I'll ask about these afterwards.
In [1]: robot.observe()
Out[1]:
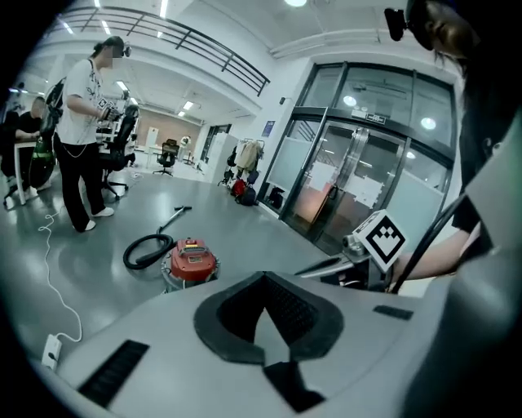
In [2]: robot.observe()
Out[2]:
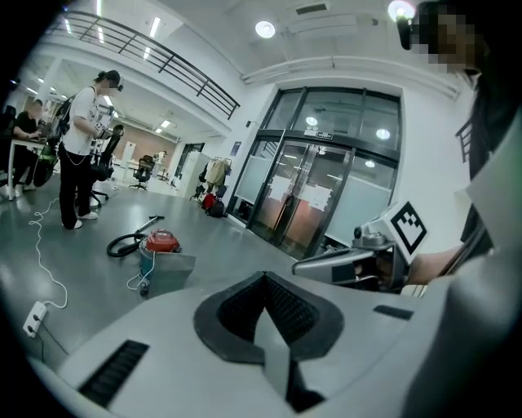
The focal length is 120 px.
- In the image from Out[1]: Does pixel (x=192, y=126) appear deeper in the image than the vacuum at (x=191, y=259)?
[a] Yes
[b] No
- [a] Yes
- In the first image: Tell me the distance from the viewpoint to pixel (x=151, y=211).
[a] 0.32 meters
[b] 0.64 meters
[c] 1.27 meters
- [c] 1.27 meters
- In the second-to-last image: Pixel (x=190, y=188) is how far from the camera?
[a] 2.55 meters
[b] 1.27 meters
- [a] 2.55 meters
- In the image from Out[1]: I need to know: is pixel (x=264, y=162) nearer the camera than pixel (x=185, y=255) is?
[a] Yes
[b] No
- [b] No
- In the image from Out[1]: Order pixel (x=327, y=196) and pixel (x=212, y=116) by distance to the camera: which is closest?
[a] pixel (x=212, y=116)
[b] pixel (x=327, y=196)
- [b] pixel (x=327, y=196)
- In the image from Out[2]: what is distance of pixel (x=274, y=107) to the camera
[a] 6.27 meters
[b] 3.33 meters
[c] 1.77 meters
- [b] 3.33 meters
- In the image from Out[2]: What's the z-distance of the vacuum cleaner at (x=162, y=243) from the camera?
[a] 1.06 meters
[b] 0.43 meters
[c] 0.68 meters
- [c] 0.68 meters
